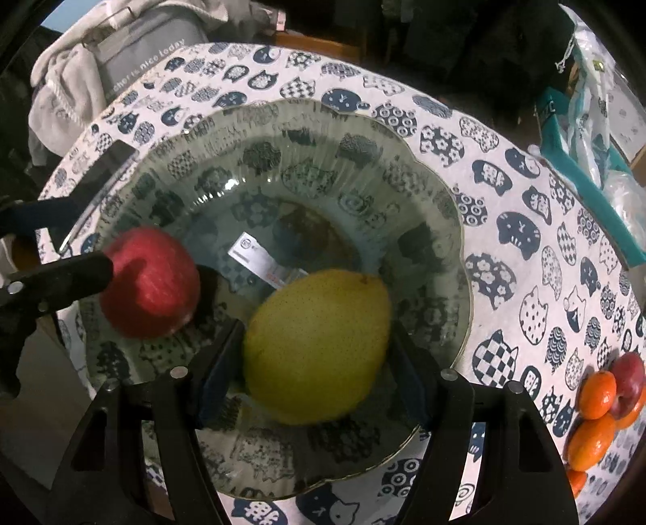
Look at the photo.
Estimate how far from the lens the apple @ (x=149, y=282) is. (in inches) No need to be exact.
4 inches
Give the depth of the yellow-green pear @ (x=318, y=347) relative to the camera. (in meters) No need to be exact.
0.09 meters
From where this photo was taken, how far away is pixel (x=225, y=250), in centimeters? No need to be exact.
17 centimeters
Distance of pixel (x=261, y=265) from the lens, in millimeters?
167 millimeters
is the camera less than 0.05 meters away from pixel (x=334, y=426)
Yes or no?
no
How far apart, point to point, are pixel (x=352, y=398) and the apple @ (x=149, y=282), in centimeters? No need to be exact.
11 centimeters
